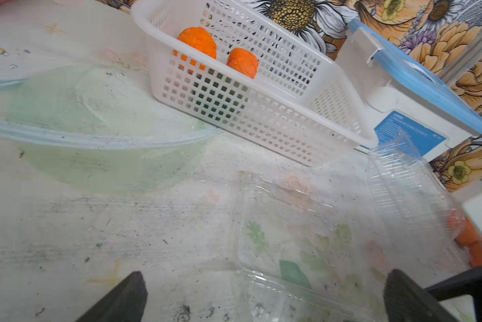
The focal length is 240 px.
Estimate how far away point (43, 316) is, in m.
0.156
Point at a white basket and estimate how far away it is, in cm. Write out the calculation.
Pixel: (294, 110)
Opposite edges: (132, 9), (355, 146)
Apparent span = √((355 − 132)² + (146 − 9)²) = 262 px
True span ≈ 30.3 cm
Distance from the camera = focal length × true span / apparent span = 240 × 30.3 / 262 = 27.8 cm
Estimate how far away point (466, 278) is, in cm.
20.0
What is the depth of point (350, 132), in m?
0.318
